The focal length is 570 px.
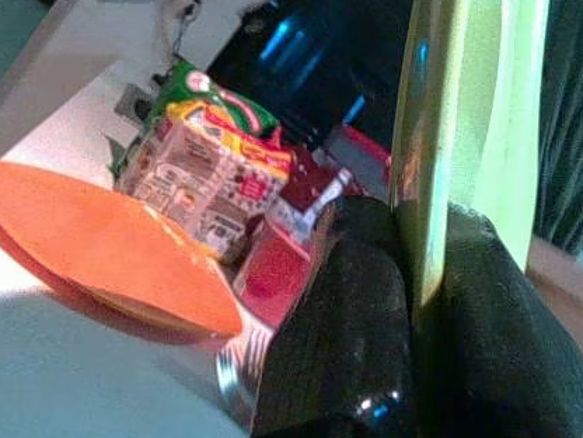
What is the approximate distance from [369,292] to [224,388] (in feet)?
1.183

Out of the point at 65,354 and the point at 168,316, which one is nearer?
the point at 65,354

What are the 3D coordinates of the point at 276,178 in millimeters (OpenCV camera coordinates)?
(-15, -43, 619)

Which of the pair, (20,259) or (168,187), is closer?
(20,259)

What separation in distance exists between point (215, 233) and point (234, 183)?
5.8 centimetres

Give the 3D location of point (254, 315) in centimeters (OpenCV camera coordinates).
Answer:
(-3.4, 9.0, 55.8)

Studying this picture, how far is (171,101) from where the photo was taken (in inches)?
24.77

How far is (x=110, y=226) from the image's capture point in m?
0.520

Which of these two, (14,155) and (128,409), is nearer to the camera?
(128,409)

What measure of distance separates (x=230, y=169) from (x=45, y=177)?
0.172m

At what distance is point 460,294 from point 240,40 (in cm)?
88.2

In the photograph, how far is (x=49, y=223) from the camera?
1.482ft

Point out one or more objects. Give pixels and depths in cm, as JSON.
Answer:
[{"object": "orange plate", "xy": [100, 250], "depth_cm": 48.5}]

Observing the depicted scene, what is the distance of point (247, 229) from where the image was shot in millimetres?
623

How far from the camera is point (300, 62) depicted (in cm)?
87.7

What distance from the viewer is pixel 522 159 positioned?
0.177 m

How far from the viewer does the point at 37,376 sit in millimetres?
301

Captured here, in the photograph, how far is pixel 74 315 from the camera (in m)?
0.367
